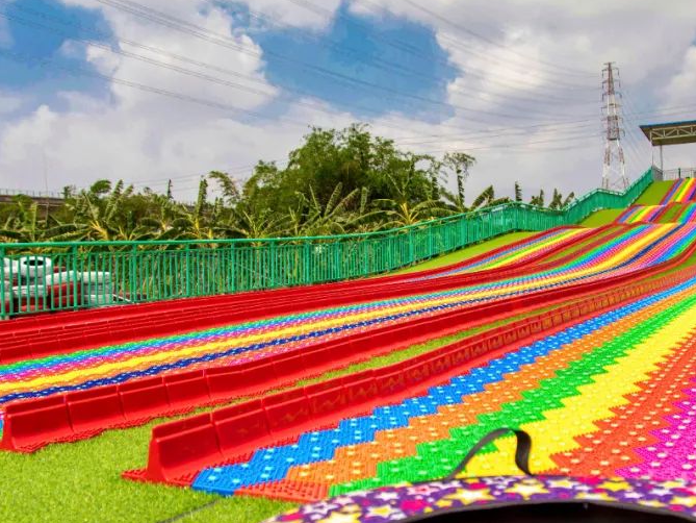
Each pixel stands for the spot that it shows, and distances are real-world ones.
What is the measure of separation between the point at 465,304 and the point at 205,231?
12.1 metres

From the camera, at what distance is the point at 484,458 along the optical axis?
13.5 feet

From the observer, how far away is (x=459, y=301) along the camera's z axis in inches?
485

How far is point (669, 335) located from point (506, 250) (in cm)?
1640

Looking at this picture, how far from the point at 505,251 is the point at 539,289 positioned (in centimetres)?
1027

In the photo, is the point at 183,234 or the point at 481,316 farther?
the point at 183,234

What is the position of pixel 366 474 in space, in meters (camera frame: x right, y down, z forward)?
(0.10, 1.08, 3.98)

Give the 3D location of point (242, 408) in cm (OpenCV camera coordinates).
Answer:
(-62, 88, 474)

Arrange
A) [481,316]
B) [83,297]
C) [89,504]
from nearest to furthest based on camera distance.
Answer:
[89,504] → [481,316] → [83,297]

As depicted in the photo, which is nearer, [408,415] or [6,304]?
[408,415]

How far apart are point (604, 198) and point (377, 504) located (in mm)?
41250

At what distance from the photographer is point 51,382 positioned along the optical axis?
705 centimetres

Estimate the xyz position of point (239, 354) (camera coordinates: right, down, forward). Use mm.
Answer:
(-1095, 952, 8105)

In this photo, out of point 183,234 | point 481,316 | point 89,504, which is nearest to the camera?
point 89,504

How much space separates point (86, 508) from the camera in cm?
358

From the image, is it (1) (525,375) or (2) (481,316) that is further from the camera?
(2) (481,316)

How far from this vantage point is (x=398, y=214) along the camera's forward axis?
100 ft

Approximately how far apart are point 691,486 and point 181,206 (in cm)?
2223

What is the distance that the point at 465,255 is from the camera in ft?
80.2

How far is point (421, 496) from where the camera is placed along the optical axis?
1.76m

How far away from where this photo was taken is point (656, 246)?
916 inches

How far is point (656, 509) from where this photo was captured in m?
1.57

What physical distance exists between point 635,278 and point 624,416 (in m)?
10.5
